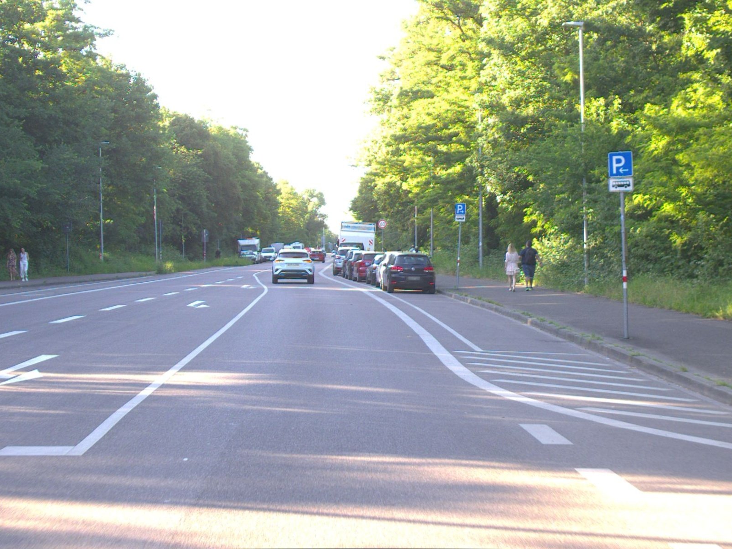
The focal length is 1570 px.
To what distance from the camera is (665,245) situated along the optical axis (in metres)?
42.6

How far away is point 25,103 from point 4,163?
15.6ft

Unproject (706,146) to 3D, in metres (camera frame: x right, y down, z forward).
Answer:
(8.27, -3.08, 38.09)

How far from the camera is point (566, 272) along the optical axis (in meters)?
57.9

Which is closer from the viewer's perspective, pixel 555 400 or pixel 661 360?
pixel 555 400

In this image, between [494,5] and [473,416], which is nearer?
[473,416]

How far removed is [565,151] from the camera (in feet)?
170

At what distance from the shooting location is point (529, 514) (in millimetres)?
9236

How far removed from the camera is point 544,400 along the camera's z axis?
16474mm

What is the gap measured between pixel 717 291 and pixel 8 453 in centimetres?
2684

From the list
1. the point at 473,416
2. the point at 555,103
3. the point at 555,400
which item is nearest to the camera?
the point at 473,416

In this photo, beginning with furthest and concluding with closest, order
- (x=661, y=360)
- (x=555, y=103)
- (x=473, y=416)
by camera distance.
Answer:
(x=555, y=103) → (x=661, y=360) → (x=473, y=416)

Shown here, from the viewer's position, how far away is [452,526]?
872 cm

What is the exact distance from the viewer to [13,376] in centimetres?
1812

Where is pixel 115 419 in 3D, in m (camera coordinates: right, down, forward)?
(-2.19, 1.26, 13.73)

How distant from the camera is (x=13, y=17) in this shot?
262 feet

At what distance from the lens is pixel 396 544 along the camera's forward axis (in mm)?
8190

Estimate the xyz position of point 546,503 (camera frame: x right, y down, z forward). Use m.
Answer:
(1.11, 1.40, 9.65)

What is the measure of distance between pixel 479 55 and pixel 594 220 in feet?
88.4

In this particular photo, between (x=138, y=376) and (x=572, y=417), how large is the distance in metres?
5.69

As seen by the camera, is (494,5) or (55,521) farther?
(494,5)

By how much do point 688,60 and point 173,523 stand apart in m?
51.5

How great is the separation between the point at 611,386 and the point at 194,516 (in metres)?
10.7
